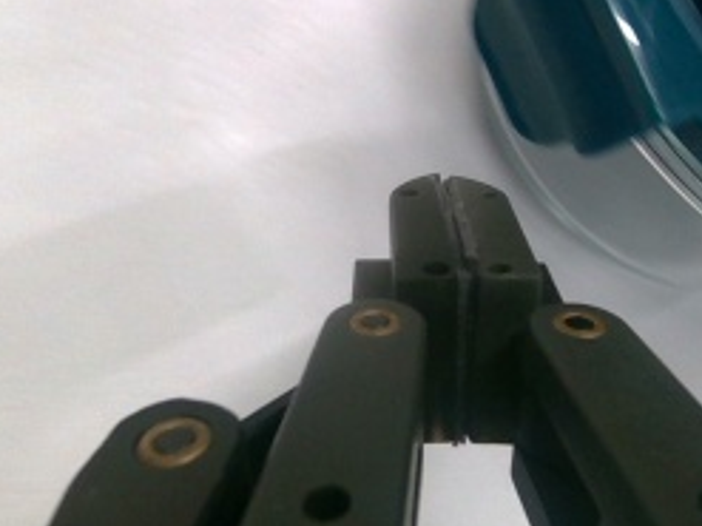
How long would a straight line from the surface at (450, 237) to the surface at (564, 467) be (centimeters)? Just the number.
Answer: 3.8
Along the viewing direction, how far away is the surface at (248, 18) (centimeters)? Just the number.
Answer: 15.2
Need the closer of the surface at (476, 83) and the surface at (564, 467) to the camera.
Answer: surface at (564, 467)
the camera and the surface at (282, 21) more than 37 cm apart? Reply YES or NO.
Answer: NO
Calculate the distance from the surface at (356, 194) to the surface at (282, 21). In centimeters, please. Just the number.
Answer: 4.8
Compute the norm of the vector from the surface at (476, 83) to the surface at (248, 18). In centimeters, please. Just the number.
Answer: 6.2
